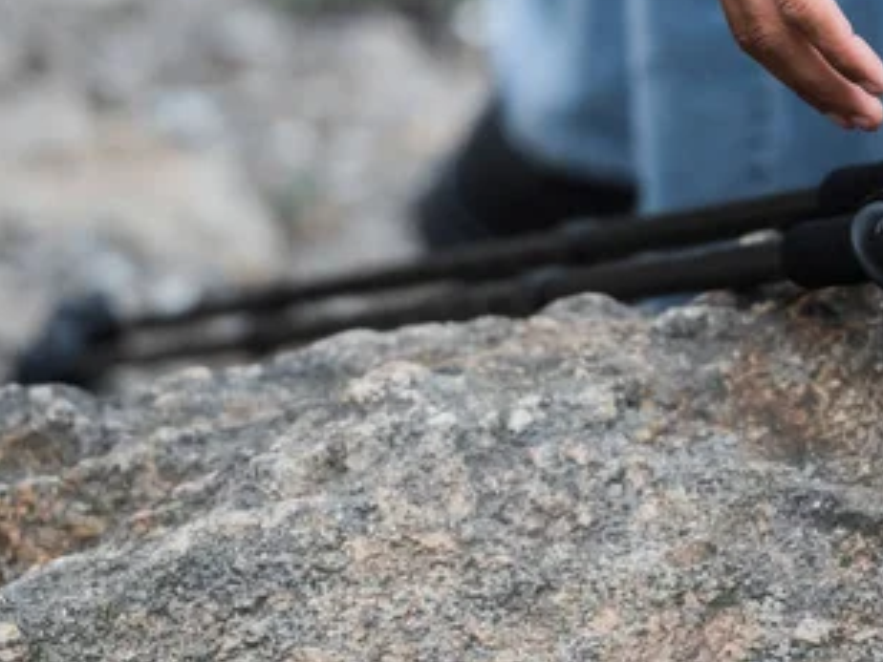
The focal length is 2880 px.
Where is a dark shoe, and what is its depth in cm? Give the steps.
Location: (508, 193)
Opposite edges: (419, 199), (632, 190)
Apparent span = sqrt((632 - 419)^2 + (199 - 190)^2) = 213 px
True span ≈ 13.0 cm
Distance from the camera = focal length * true span / apparent span = 2880 * 13.0 / 213 = 175.8 cm
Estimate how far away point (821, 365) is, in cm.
120.9
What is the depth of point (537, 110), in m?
1.701
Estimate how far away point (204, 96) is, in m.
2.327
